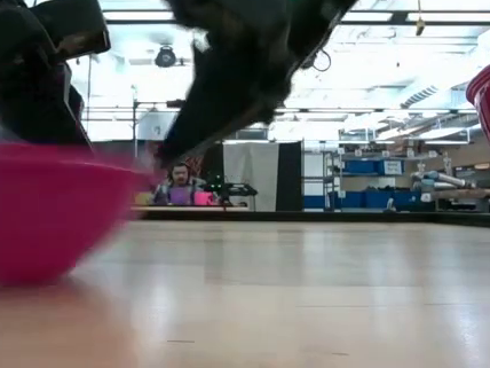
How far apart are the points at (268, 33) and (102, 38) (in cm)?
18.8
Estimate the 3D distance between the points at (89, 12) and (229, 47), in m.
0.126
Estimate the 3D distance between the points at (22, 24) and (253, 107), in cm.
14.1
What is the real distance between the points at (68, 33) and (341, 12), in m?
0.197
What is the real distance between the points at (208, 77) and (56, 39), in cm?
12.7
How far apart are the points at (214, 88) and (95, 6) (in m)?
0.121
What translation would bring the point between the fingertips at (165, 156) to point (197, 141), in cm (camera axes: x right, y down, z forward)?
2.3, -1.0, -1.4
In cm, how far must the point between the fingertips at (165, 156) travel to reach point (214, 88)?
5.9
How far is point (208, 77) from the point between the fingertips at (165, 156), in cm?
6.3
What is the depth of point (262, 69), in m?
0.192
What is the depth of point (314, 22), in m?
0.240
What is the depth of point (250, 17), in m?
0.171
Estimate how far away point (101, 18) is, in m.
0.290
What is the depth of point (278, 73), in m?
0.253
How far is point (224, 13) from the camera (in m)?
0.173
